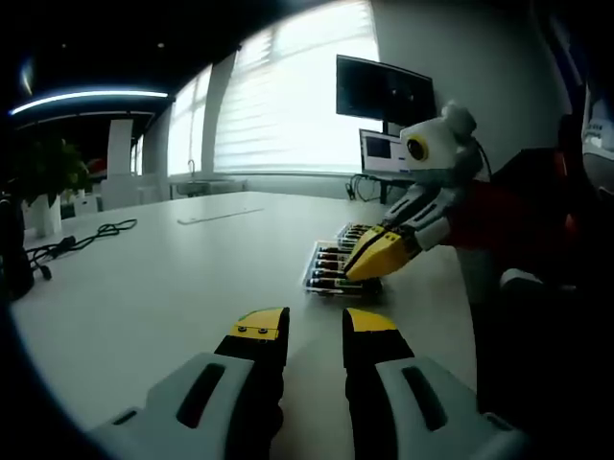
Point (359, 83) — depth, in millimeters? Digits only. 1016
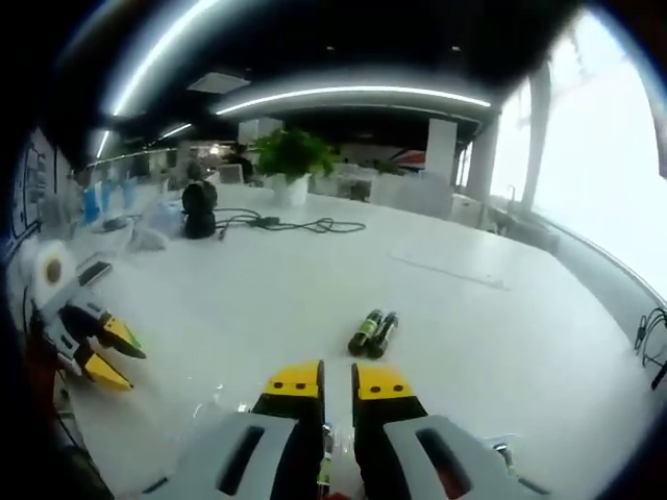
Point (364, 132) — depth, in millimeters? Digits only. 4536
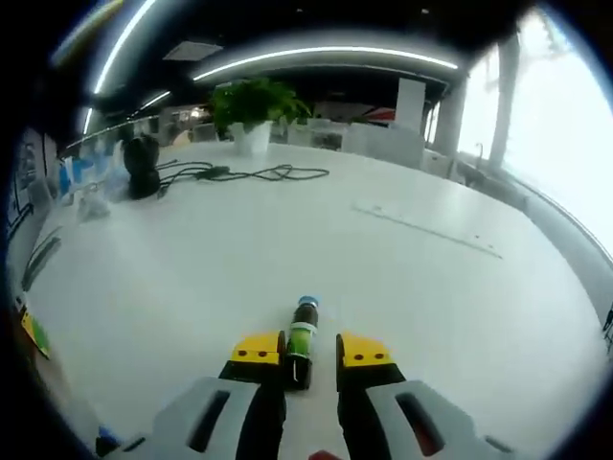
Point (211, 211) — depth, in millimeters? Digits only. 285
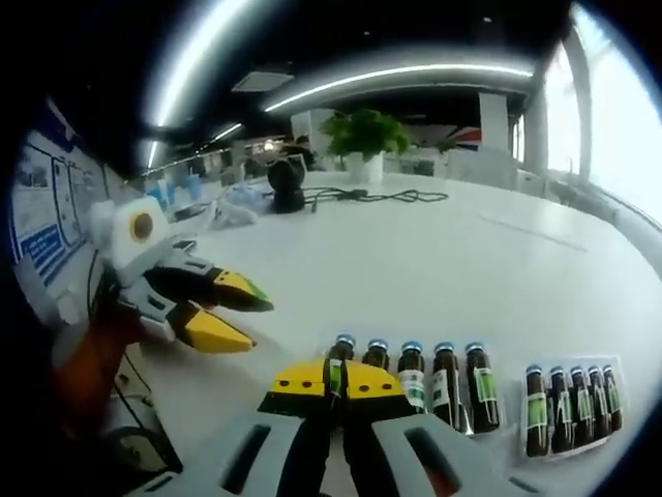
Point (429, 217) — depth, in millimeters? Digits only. 430
